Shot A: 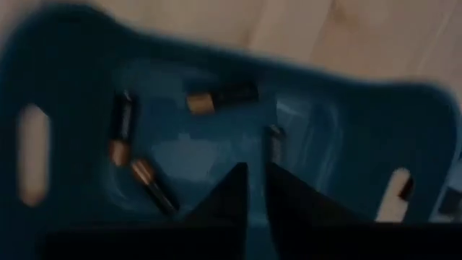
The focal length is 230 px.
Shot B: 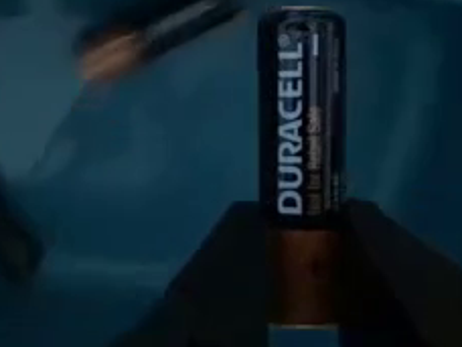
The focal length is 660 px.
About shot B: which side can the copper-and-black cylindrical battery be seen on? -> right
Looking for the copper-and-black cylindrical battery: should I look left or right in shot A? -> left
